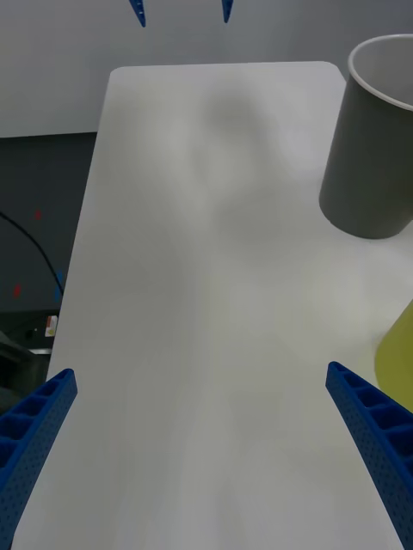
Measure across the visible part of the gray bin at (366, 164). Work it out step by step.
Real size ≈ 27.9 cm
Edges: (366, 41), (366, 238)
Size in the image = 238 − 41 = 197 px
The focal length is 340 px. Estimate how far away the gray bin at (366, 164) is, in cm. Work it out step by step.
Distance from the camera = focal length × real size / size in the image = 340 × 27.9 / 197 = 48.2 cm
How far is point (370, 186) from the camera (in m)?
0.474
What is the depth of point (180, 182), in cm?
63.6
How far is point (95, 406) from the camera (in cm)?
40.4
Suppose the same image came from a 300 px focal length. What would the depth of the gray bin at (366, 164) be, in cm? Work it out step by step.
Distance from the camera = focal length × real size / size in the image = 300 × 27.9 / 197 = 42.5 cm
